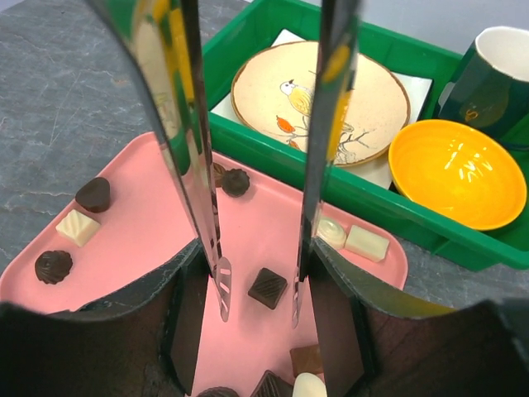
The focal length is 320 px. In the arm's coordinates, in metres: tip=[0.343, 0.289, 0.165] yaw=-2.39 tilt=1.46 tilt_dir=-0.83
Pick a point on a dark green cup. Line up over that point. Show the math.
Dark green cup: pixel (485, 95)
Spot straight below the gripper: (251, 321)
Gap right in the image ≈ 0.218 m
Gap up in the image ≈ 0.182 m
Image right, in the arm's axes = (cos(yaw), sin(yaw)) = (cos(-2.39), sin(-2.39)) = (-0.731, -0.683)
Image up, in the arm's axes = (-sin(yaw), cos(yaw)) = (0.683, -0.731)
Move = gap right · image right + gap up · image up = 0.218 · (-0.731, -0.683) + 0.182 · (0.683, -0.731) = (-0.035, -0.282) m
Target = tip + move = (0.343, 0.289) + (-0.035, -0.282) = (0.308, 0.007) m
Length of the move = √((-0.035)² + (-0.282)²) = 0.284 m
Already lined up (within 0.02 m)? 0.284 ≥ 0.02, so no
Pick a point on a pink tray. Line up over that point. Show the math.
Pink tray: pixel (135, 240)
Spot straight below the gripper: (251, 321)
Gap right in the image ≈ -0.109 m
Gap up in the image ≈ 0.072 m
Image right, in the arm's axes = (cos(yaw), sin(yaw)) = (cos(-2.39), sin(-2.39)) = (-0.731, -0.683)
Image up, in the arm's axes = (-sin(yaw), cos(yaw)) = (0.683, -0.731)
Move = gap right · image right + gap up · image up = -0.109 · (-0.731, -0.683) + 0.072 · (0.683, -0.731) = (0.129, 0.022) m
Target = tip + move = (0.343, 0.289) + (0.129, 0.022) = (0.472, 0.311) m
Length of the move = √(0.129² + 0.022²) = 0.131 m
Already lined up (within 0.02 m)? 0.131 ≥ 0.02, so no
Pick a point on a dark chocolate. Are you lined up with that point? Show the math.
Dark chocolate: pixel (267, 289)
Spot straight below the gripper: (251, 321)
Gap right in the image ≈ 0.013 m
Gap up in the image ≈ 0.022 m
Image right, in the arm's axes = (cos(yaw), sin(yaw)) = (cos(-2.39), sin(-2.39)) = (-0.731, -0.683)
Image up, in the arm's axes = (-sin(yaw), cos(yaw)) = (0.683, -0.731)
Move = gap right · image right + gap up · image up = 0.013 · (-0.731, -0.683) + 0.022 · (0.683, -0.731) = (0.006, -0.025) m
Target = tip + move = (0.343, 0.289) + (0.006, -0.025) = (0.349, 0.264) m
Length of the move = √(0.006² + (-0.025)²) = 0.026 m
Lined up (within 0.02 m)? 0.026 ≥ 0.02, so no
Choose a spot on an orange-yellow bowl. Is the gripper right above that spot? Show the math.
Orange-yellow bowl: pixel (450, 169)
Spot straight below the gripper: (251, 321)
Gap right in the image ≈ 0.200 m
Gap up in the image ≈ 0.139 m
Image right, in the arm's axes = (cos(yaw), sin(yaw)) = (cos(-2.39), sin(-2.39)) = (-0.731, -0.683)
Image up, in the arm's axes = (-sin(yaw), cos(yaw)) = (0.683, -0.731)
Move = gap right · image right + gap up · image up = 0.200 · (-0.731, -0.683) + 0.139 · (0.683, -0.731) = (-0.051, -0.238) m
Target = tip + move = (0.343, 0.289) + (-0.051, -0.238) = (0.292, 0.051) m
Length of the move = √((-0.051)² + (-0.238)²) = 0.243 m
Lined up (within 0.02 m)? 0.243 ≥ 0.02, so no
